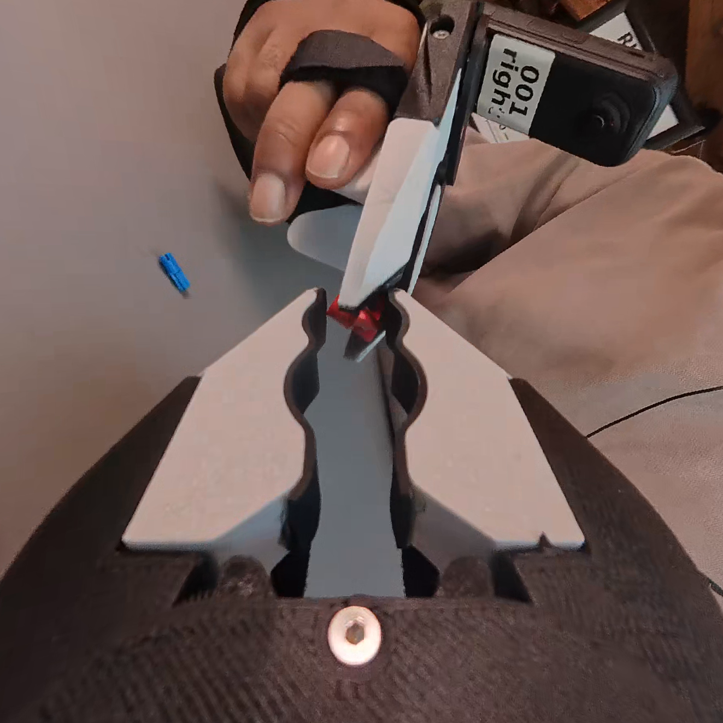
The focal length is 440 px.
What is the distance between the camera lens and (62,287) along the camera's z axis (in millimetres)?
134

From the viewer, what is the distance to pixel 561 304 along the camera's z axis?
31.1 cm

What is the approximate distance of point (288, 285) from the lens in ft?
0.862

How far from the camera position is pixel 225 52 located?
1.029 ft

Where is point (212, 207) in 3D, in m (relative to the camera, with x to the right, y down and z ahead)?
(-0.077, -0.081, 0.222)

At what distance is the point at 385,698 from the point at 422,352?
0.223 feet

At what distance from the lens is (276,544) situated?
2.85 inches

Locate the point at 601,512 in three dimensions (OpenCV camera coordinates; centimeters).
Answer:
(3.7, 2.3, 7.0)

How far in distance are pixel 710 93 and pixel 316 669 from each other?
6.017 m

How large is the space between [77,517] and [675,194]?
439 mm

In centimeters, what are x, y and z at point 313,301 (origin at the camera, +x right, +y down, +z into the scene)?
(-1.3, -1.7, 12.1)

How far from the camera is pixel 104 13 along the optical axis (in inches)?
7.92

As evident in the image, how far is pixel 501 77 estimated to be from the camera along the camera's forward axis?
202mm

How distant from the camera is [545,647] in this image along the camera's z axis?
52 mm

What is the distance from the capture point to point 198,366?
6.78 inches
